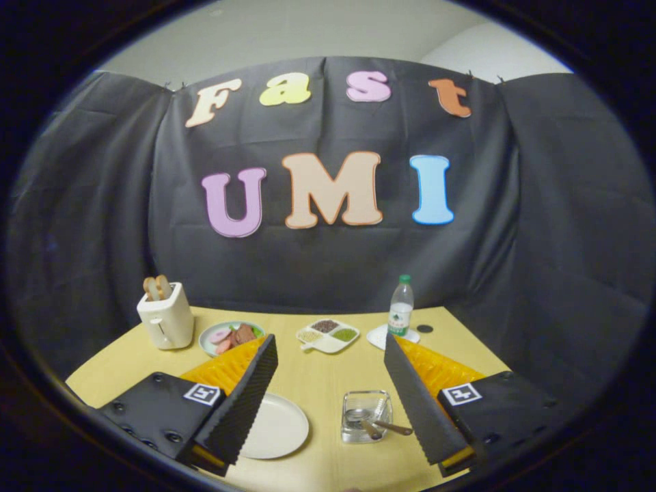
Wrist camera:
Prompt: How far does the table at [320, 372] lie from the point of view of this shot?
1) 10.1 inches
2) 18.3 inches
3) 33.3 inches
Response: 2

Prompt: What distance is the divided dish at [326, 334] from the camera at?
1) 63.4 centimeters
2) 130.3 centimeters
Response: 1

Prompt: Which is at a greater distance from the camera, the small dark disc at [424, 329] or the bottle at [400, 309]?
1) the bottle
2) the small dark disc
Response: 2

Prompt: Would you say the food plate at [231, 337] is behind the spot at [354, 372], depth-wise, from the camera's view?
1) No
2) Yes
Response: 2

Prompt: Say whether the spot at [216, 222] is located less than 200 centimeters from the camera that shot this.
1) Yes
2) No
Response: 1

